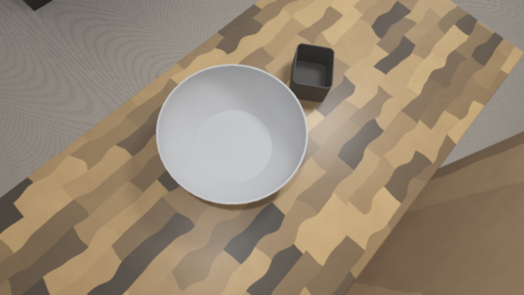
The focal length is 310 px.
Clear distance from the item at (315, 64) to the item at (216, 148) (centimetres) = 4
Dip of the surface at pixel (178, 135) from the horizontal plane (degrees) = 49
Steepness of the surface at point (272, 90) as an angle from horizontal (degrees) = 68
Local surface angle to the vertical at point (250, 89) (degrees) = 36
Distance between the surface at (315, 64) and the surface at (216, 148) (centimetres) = 29
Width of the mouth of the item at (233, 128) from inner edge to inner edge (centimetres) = 25
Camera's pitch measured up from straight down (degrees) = 20
